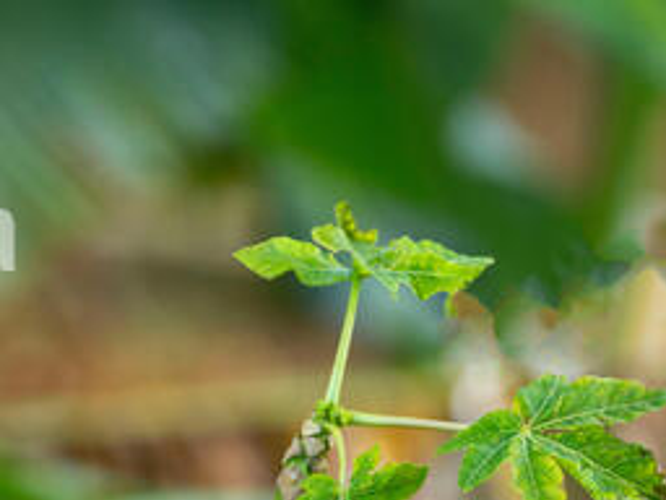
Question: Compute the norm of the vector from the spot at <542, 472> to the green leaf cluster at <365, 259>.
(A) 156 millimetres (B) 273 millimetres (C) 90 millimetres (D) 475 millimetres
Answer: A

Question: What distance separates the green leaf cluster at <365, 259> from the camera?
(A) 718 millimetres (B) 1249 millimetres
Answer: B

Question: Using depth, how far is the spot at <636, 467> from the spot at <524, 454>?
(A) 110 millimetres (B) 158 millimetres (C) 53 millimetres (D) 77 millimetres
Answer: C

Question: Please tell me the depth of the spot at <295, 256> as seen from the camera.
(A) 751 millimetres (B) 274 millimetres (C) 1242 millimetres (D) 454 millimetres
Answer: C

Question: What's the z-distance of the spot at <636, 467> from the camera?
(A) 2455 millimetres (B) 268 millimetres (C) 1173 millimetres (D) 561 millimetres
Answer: C

